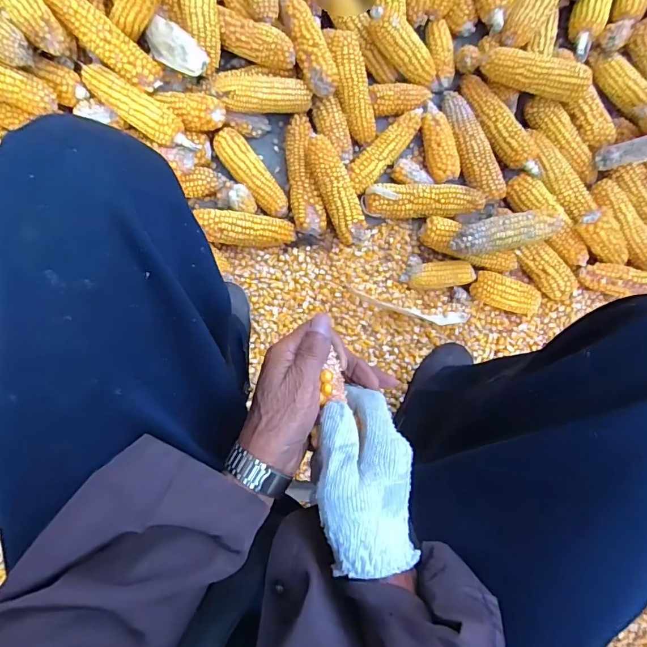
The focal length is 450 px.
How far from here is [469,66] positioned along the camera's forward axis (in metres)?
0.695

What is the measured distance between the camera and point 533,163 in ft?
2.225

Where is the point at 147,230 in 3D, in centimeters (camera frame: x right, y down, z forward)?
(-10.0, -5.3, 25.4)

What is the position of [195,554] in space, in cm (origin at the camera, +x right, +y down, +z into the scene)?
(-7.7, 14.0, 27.0)

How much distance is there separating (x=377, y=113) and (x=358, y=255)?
0.229 m

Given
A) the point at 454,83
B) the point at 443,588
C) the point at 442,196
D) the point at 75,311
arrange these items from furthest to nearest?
1. the point at 454,83
2. the point at 442,196
3. the point at 443,588
4. the point at 75,311

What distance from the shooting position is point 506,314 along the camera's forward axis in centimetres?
70.9

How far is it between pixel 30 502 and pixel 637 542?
36.6 centimetres

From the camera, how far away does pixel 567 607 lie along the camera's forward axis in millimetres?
282

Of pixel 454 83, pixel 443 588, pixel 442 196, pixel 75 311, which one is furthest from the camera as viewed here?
pixel 454 83

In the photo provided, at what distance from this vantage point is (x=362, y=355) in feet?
2.143

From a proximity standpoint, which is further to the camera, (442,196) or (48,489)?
(442,196)

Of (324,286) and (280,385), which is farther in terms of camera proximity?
(324,286)

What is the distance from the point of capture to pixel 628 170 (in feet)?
2.313

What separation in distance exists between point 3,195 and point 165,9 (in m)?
0.559

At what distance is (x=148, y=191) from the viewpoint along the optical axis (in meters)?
0.255

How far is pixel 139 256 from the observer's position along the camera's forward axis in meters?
0.253

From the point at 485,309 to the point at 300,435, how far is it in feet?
1.657

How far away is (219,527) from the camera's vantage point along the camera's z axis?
261 millimetres

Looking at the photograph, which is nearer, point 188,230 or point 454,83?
point 188,230

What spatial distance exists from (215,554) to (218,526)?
0.079 ft

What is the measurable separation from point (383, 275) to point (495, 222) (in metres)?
0.175

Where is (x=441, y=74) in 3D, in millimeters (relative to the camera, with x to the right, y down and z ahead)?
(189, -398, 716)
